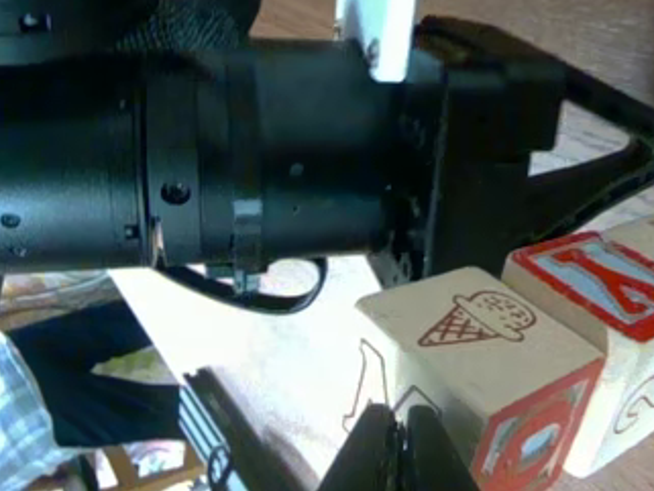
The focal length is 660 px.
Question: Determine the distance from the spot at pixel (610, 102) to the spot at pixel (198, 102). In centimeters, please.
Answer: 11.0

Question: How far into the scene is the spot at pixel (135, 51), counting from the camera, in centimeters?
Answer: 14.5

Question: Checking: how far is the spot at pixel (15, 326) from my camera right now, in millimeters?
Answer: 1674

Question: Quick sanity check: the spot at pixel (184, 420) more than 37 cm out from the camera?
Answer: Yes

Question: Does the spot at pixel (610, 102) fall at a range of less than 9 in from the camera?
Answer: Yes

